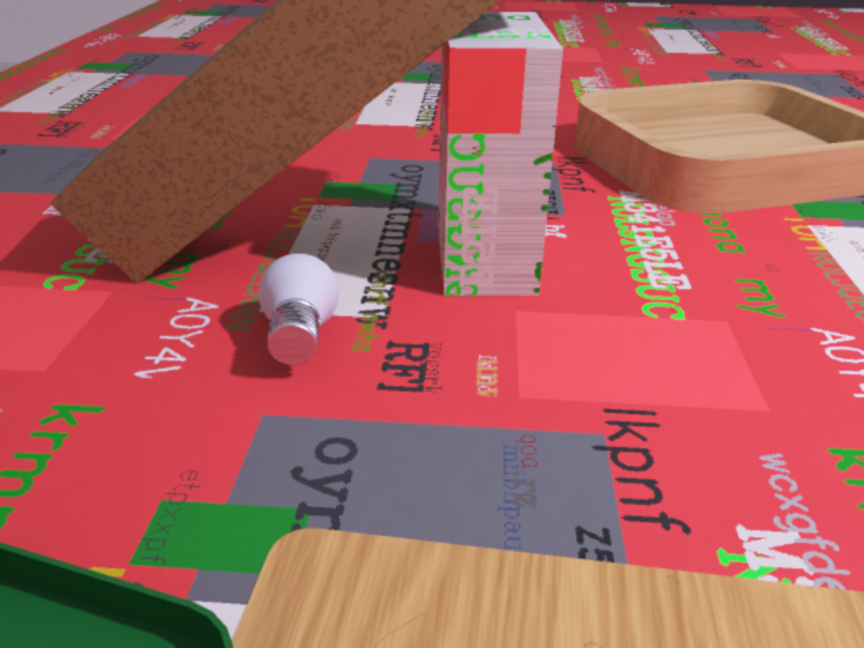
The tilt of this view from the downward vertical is 59 deg.
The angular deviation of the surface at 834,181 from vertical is 0 deg.
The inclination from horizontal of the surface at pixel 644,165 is 90 deg.
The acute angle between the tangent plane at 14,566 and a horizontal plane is 90 deg.
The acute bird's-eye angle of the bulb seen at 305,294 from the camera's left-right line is 85 deg.
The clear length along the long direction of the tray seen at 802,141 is 14 centimeters.
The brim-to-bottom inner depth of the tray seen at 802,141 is 2 centimeters.
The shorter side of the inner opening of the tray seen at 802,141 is 12 centimeters.
